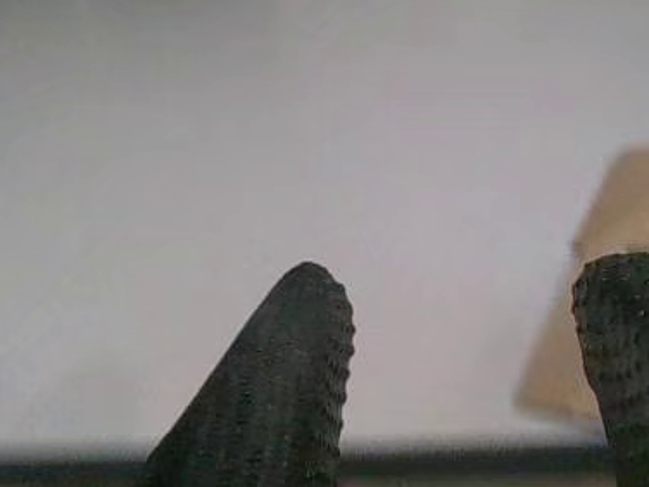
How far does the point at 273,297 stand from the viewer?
0.298 feet

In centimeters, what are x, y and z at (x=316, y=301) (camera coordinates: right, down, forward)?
(-0.1, 0.7, 9.1)

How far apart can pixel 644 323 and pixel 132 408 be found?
158 millimetres

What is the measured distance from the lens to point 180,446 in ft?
0.218

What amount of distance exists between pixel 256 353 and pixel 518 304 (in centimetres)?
15.3

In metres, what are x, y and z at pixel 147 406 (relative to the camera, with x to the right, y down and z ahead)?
(-0.048, 0.045, 0.201)

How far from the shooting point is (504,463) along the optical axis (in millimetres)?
172

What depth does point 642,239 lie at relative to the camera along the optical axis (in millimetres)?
209

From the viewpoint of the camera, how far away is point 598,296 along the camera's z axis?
92mm

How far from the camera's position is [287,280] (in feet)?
0.318

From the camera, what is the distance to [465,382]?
189 millimetres

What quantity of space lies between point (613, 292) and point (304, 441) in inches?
1.76

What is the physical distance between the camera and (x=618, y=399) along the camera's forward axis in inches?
3.31

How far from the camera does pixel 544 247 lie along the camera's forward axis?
0.776 feet

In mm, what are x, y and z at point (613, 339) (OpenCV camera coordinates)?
(37, 12, 86)

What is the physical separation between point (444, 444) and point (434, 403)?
0.043ft

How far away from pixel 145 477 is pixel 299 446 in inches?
0.55

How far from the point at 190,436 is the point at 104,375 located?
0.515 ft
